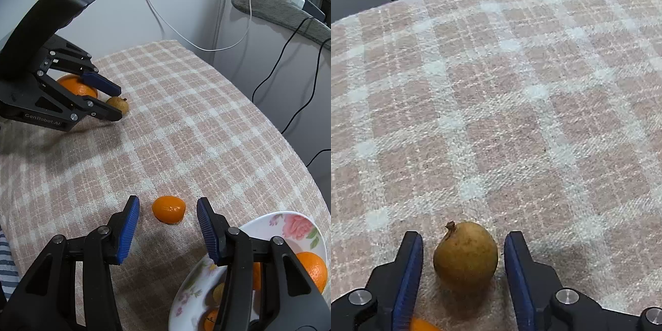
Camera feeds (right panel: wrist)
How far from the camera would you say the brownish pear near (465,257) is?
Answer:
Around 11.3 cm.
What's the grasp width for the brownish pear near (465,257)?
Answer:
Something like 2.6 cm.
